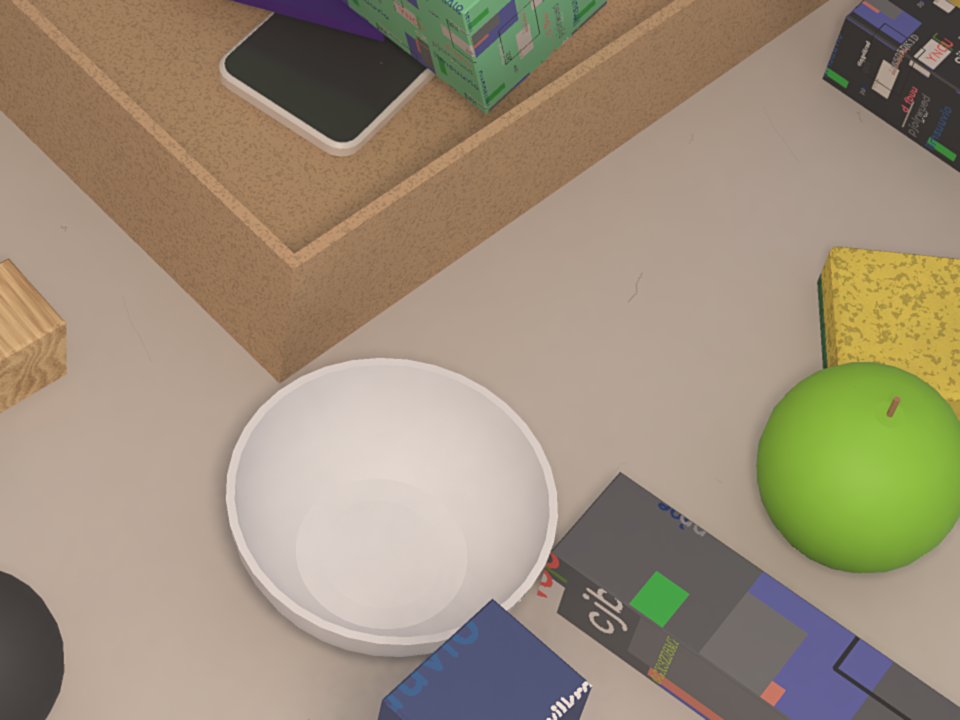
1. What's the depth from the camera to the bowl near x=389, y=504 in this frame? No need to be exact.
91 centimeters.
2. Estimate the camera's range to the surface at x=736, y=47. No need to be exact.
105 centimeters.
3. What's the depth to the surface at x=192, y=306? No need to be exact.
95 centimeters.
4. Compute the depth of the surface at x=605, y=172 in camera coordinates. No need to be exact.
102 centimeters.
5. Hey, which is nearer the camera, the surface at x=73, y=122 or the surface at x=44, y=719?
The surface at x=44, y=719.
